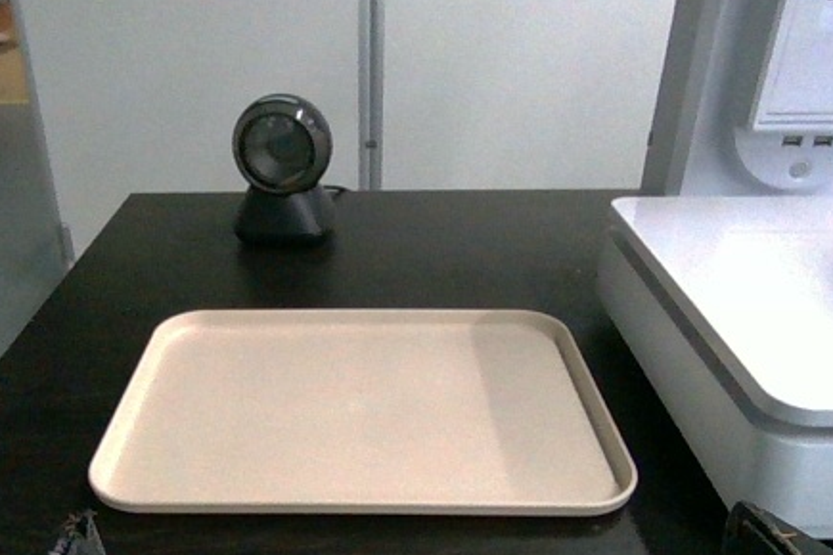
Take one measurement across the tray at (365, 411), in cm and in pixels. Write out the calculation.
Actual size: about 30.4 cm
Endpoints: (118, 409), (608, 413)
Apparent size = sqrt((608 - 118)^2 + (413 - 409)^2) = 490 px
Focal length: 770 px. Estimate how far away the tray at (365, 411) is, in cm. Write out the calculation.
Distance = focal length * actual size / apparent size = 770 * 30.4 / 490 = 47.8 cm
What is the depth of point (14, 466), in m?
0.457
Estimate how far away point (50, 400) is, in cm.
51.7
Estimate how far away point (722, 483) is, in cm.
38.9
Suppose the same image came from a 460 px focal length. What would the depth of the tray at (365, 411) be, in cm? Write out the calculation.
Distance = focal length * actual size / apparent size = 460 * 30.4 / 490 = 28.5 cm
